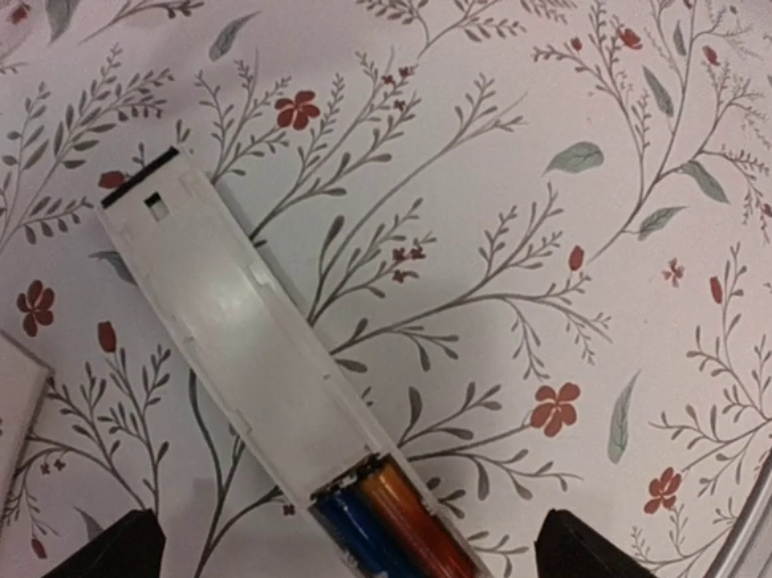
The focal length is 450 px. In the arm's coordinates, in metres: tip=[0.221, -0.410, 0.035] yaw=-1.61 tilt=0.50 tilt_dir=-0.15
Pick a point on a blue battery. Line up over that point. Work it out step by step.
Blue battery: pixel (380, 556)
Going straight down, the gripper lands at: (346, 529)
Error right in the image ≈ 0.008 m
Error up in the image ≈ -0.008 m
Image right, in the arm's axes = (cos(yaw), sin(yaw)) = (cos(-1.61), sin(-1.61)) = (-0.039, -0.999)
Image up, in the arm's axes = (-sin(yaw), cos(yaw)) = (0.999, -0.039)
Move = error right × image right + error up × image up = 0.008 × (-0.039, -0.999) + (-0.008) × (0.999, -0.039) = (-0.008, -0.008) m
New position = tip + move = (0.221, -0.410) + (-0.008, -0.008) = (0.213, -0.418) m
Length of the move = √((-0.008)² + (-0.008)²) = 0.011 m
Lined up before the move (within 0.02 m)? 0.011 < 0.02, so yes
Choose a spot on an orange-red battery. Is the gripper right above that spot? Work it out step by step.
Orange-red battery: pixel (385, 489)
Going straight down, the gripper lands at: (346, 529)
Error right in the image ≈ 0.010 m
Error up in the image ≈ 0.010 m
Image right, in the arm's axes = (cos(yaw), sin(yaw)) = (cos(-1.61), sin(-1.61)) = (-0.039, -0.999)
Image up, in the arm's axes = (-sin(yaw), cos(yaw)) = (0.999, -0.039)
Move = error right × image right + error up × image up = 0.010 × (-0.039, -0.999) + 0.010 × (0.999, -0.039) = (0.010, -0.010) m
New position = tip + move = (0.221, -0.410) + (0.010, -0.010) = (0.231, -0.420) m
Length of the move = √(0.010² + (-0.010)²) = 0.014 m
Lined up (within 0.02 m)? 0.014 < 0.02, so yes
